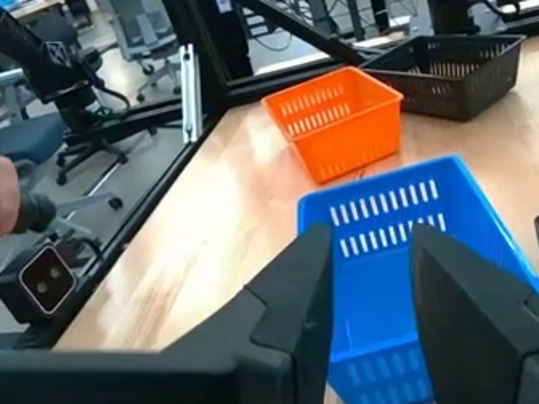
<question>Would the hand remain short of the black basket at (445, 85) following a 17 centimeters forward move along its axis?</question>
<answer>yep</answer>
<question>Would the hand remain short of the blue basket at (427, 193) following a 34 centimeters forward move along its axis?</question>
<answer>nope</answer>
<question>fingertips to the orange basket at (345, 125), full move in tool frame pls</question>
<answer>right: 0.9 centimeters, down: 8.0 centimeters, forward: 36.4 centimeters</answer>
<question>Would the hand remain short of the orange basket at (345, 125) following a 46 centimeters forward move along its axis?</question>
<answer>nope</answer>
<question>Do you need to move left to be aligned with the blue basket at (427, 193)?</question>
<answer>nope</answer>
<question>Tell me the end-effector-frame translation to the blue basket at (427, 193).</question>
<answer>right: 6.0 centimeters, down: 8.8 centimeters, forward: 23.1 centimeters</answer>
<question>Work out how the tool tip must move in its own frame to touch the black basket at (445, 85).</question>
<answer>right: 11.0 centimeters, down: 5.4 centimeters, forward: 41.6 centimeters</answer>
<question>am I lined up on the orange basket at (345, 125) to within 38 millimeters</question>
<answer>nope</answer>
